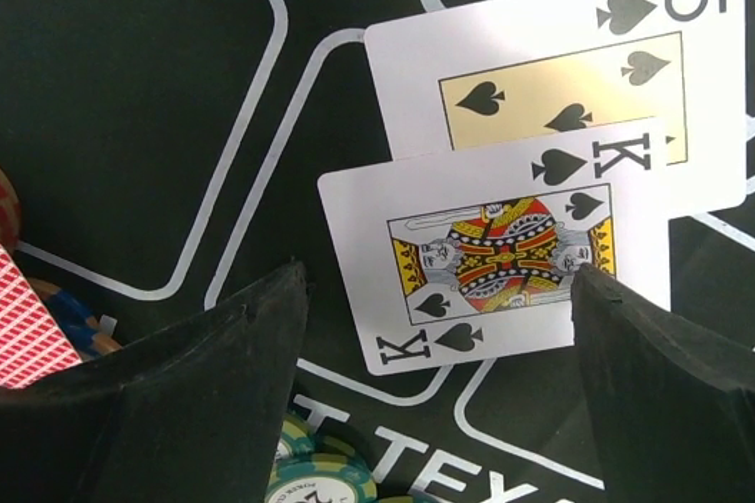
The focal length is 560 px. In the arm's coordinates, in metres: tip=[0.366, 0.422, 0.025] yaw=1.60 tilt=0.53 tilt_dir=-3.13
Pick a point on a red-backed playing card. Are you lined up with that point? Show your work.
Red-backed playing card: at (27, 347)
Spot straight below the gripper: (436, 271)
Gap right in the image ≈ -0.100 m
Gap up in the image ≈ -0.011 m
Image right, in the arm's axes = (cos(yaw), sin(yaw)) = (cos(1.60), sin(1.60)) = (-0.029, 1.000)
Image up, in the arm's axes = (-sin(yaw), cos(yaw)) = (-1.000, -0.029)
Move = gap right × image right + gap up × image up = -0.100 × (-0.029, 1.000) + (-0.011) × (-1.000, -0.029) = (0.014, -0.100) m
New position = tip + move = (0.366, 0.422) + (0.014, -0.100) = (0.380, 0.322) m
Distance to move = √(0.014² + (-0.100)²) = 0.101 m
Lined up (within 0.02 m)? 0.101 ≥ 0.02, so no
